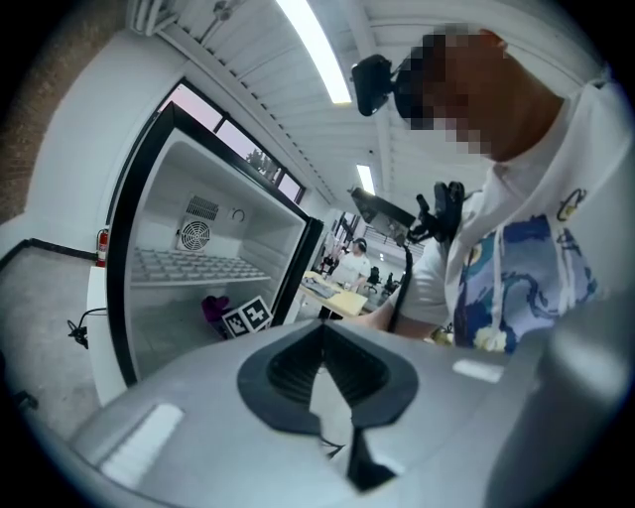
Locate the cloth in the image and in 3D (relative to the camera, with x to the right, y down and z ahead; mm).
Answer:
(214,310), at (-266, 159, 327)

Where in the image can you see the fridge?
(189, 267)

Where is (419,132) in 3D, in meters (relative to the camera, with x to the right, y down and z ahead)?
(1.062, -1.220, 1.152)

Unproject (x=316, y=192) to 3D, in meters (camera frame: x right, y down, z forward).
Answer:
(-0.042, -1.406, 3.634)

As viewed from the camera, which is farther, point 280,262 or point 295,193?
point 295,193

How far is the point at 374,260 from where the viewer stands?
408.7 cm

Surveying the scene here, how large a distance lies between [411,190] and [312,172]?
202.8 cm

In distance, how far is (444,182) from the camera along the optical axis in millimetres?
1611

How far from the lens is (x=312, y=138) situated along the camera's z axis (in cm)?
203.4

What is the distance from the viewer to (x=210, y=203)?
1.048 feet

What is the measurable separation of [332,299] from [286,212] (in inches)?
45.56

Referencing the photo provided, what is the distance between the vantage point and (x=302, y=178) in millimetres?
3172

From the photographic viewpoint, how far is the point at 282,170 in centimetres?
287.1

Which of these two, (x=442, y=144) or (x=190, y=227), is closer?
(x=190, y=227)

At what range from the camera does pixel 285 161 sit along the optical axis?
104.50 inches

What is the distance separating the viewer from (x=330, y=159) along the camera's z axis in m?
2.410

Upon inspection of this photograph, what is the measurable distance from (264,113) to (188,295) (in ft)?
8.269

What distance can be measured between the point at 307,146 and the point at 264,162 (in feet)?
2.772

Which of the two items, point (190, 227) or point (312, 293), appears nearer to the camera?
point (190, 227)
